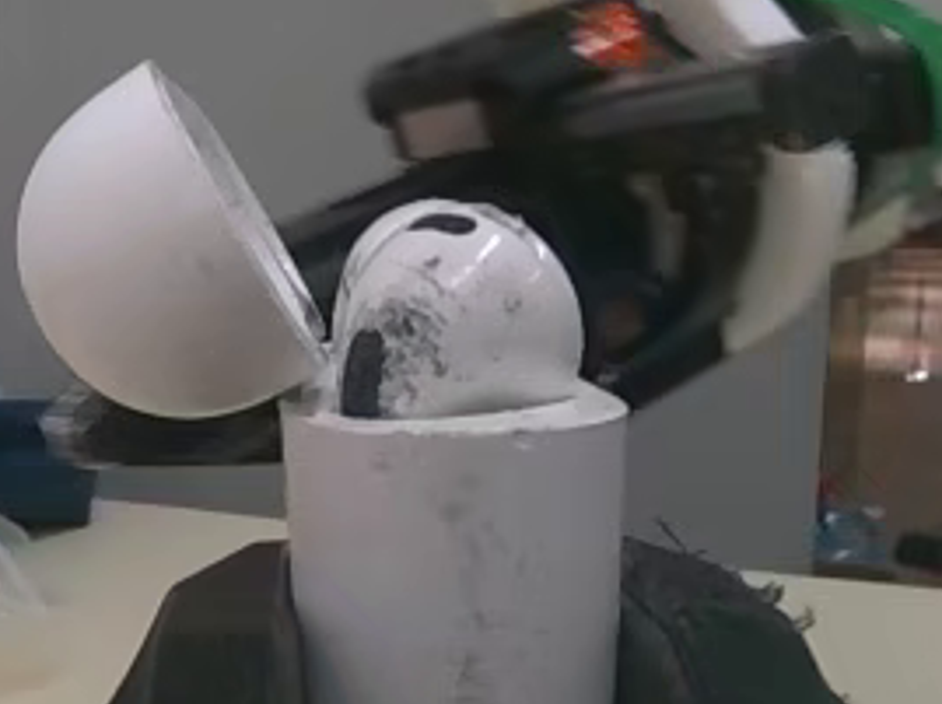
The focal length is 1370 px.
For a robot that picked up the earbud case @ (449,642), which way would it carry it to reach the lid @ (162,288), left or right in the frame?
left
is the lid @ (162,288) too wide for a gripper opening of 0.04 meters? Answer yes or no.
no
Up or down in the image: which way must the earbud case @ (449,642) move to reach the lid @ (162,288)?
up
